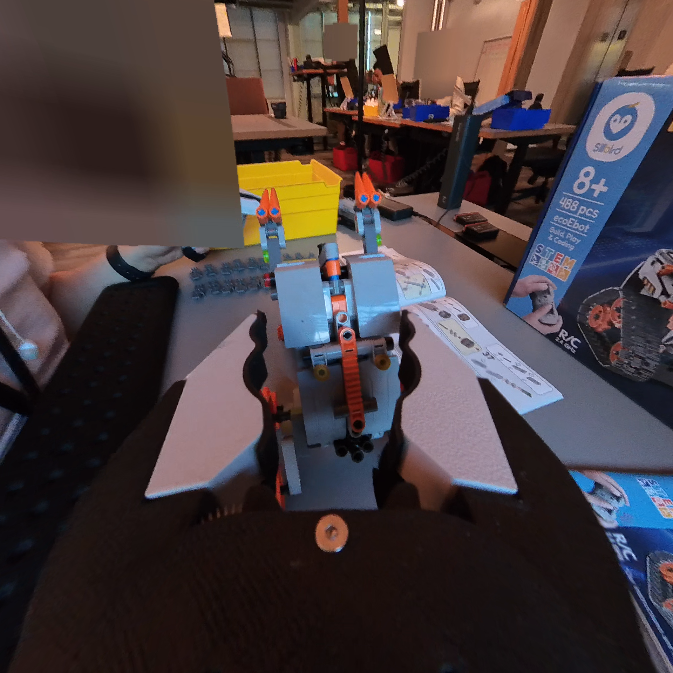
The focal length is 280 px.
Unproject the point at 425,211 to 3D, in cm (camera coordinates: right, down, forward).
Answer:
(21.3, -30.2, 68.0)

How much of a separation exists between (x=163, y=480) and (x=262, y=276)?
42.2cm

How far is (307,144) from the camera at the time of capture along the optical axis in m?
1.65

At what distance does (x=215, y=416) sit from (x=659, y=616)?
0.834ft

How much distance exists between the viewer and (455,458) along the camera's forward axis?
0.219 feet

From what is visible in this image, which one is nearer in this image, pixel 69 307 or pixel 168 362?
pixel 168 362

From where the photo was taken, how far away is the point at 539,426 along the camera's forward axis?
0.24 m

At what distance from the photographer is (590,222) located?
258 millimetres

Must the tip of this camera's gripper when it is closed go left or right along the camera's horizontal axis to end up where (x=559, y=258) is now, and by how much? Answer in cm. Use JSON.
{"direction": "right", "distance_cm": 23.2}

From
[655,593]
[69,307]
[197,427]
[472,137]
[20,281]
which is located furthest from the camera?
[472,137]

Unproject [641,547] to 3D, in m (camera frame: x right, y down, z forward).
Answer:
(0.188, 0.130, 0.174)

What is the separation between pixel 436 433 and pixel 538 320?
337 mm

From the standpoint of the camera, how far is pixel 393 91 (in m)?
2.86

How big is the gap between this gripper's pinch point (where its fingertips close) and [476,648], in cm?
12.9

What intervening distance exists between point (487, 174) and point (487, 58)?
13.231 ft

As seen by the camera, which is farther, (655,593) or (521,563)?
(655,593)

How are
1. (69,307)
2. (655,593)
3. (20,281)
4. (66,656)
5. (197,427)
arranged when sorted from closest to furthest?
(66,656), (197,427), (655,593), (20,281), (69,307)

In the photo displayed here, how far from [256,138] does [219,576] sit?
5.794ft

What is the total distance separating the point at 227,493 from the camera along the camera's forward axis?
0.07 meters

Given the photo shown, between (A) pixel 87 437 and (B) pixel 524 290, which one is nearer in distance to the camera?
(A) pixel 87 437

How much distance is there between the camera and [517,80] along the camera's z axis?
263.9 centimetres

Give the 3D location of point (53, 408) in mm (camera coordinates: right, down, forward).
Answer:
(-242, 61, 242)

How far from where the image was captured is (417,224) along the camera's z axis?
24.19 inches

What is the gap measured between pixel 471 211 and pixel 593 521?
0.75m

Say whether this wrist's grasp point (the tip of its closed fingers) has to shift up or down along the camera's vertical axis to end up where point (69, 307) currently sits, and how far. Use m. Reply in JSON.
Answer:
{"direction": "up", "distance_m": 0.027}

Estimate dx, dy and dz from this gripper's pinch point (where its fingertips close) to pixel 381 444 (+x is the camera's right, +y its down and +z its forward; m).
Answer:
(0.039, 0.102, 0.080)

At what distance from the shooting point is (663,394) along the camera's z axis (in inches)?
9.27
